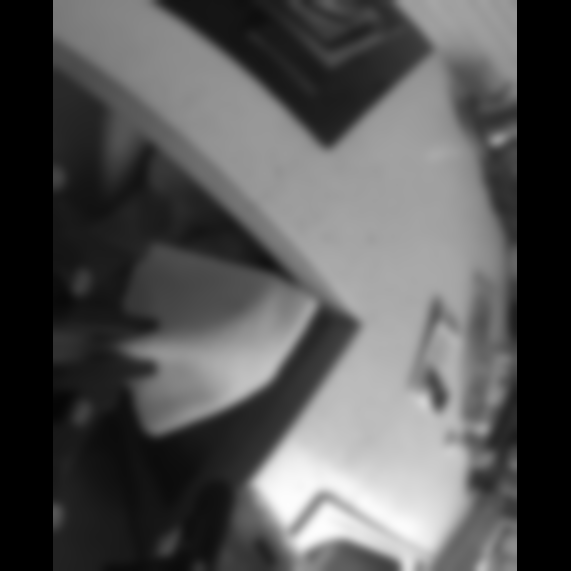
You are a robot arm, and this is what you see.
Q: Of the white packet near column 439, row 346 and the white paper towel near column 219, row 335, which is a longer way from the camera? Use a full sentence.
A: Comparing how far the white packet near column 439, row 346 and the white paper towel near column 219, row 335 are from the camera, the farther is the white packet.
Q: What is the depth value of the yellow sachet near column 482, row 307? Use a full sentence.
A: From the lens, the yellow sachet near column 482, row 307 is about 447 mm away.
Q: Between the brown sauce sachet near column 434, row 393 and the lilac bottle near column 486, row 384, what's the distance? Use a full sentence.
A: A string stretched from the brown sauce sachet near column 434, row 393 to the lilac bottle near column 486, row 384 would measure 109 mm.
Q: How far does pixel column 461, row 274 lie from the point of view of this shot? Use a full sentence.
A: Relative to the camera, pixel column 461, row 274 sits at a depth of 422 mm.
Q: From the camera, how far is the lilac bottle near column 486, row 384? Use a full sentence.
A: Looking through the camera, the lilac bottle near column 486, row 384 is about 395 mm away.
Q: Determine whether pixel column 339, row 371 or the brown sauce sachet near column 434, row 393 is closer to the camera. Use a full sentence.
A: Comparing how far pixel column 339, row 371 and the brown sauce sachet near column 434, row 393 are from the camera, the nearer is pixel column 339, row 371.
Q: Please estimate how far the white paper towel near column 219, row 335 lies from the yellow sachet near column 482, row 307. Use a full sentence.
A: From the white paper towel near column 219, row 335 to the yellow sachet near column 482, row 307 it is 470 mm.
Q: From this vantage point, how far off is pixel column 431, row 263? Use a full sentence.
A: Measured from the camera, pixel column 431, row 263 is 382 mm away.
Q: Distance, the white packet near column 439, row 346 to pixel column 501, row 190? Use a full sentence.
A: The estimated distance from pixel column 501, row 190 to the white packet near column 439, row 346 is 319 mm.
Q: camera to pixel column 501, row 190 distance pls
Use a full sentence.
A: The photo places pixel column 501, row 190 at a depth of 474 mm.
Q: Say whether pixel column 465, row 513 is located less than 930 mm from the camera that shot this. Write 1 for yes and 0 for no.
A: 1
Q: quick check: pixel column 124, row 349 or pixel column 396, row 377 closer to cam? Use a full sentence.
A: Between pixel column 124, row 349 and pixel column 396, row 377, the one more in the foreground is pixel column 124, row 349.
